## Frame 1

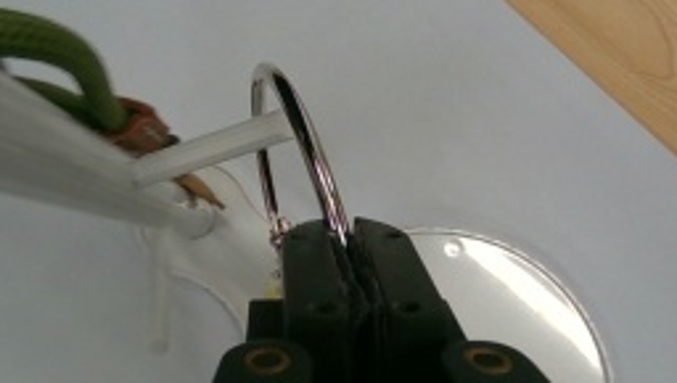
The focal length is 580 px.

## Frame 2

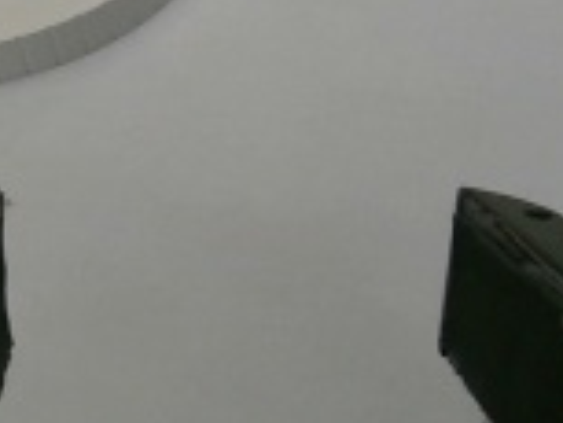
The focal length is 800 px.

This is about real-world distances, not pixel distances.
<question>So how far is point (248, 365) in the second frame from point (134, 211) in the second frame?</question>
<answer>approx. 5.7 centimetres</answer>
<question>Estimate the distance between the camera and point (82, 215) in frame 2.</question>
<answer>approx. 21.7 centimetres</answer>
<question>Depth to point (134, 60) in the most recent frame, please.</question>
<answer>approx. 25.7 centimetres</answer>
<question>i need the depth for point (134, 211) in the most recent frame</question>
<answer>approx. 21.9 centimetres</answer>
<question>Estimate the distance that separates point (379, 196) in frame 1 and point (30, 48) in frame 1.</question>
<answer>approx. 20.9 centimetres</answer>
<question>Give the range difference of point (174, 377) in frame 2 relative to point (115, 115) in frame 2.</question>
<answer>approx. -5.4 centimetres</answer>
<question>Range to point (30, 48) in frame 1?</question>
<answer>approx. 9.7 centimetres</answer>
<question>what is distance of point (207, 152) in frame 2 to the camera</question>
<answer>approx. 23.3 centimetres</answer>
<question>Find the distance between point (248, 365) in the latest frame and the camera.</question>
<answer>approx. 19.0 centimetres</answer>
